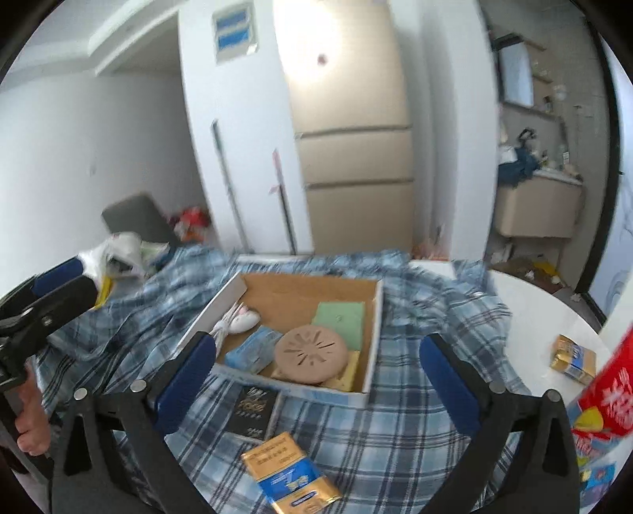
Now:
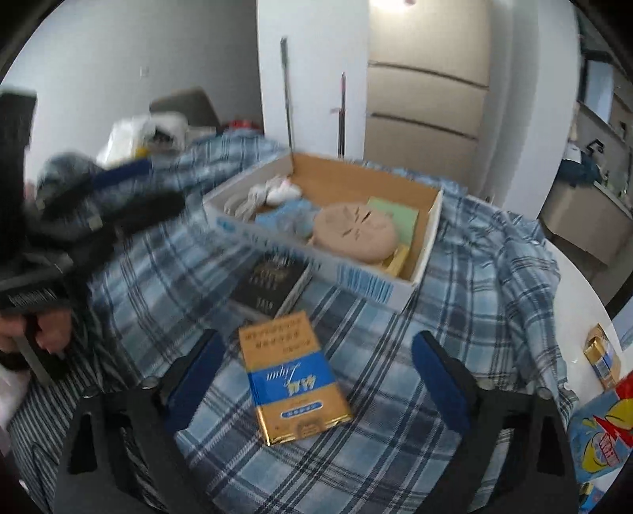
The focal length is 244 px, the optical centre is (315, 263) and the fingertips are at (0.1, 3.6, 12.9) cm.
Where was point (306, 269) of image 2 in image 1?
[278, 394]
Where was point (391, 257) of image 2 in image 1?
[343, 368]
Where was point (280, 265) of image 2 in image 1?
[258, 397]
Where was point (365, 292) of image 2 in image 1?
[330, 401]
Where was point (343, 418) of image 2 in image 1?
[335, 497]
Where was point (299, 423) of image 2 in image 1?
[304, 507]
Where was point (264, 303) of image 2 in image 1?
[254, 431]
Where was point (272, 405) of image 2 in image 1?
[282, 499]
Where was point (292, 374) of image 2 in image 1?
[290, 476]
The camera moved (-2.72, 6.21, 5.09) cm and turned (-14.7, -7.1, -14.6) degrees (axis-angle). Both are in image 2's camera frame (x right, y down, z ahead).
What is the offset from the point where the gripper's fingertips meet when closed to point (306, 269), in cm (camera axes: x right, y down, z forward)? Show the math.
Same point in image 1: (278, 394)
Lens distortion: too large to triangulate
Depth ≈ 21.1 cm
Right of the camera = (x - centre x) * depth / focal length = (306 - 315) * 21.1 / 244 = -0.8 cm
Down from the camera = (y - centre y) * depth / focal length = (269 - 263) * 21.1 / 244 = 0.5 cm
Offset = (right, down, depth) - fingertips = (-0.8, 0.5, 21.1) - (0.1, 3.6, 12.9) = (-0.9, -3.1, 8.2) cm
Would closing now pinch that exact spot? no
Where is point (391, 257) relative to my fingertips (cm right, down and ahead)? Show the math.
Same point in image 1: (343, 368)
Lens distortion: too large to triangulate
Depth ≈ 21.2 cm
Right of the camera ≈ 6.8 cm
Down from the camera ≈ -0.6 cm
Offset = (right, down, depth) - fingertips = (6.8, -0.6, 21.2) - (0.1, 3.6, 12.9) = (6.7, -4.2, 8.3) cm
Would closing now pinch that exact spot? no
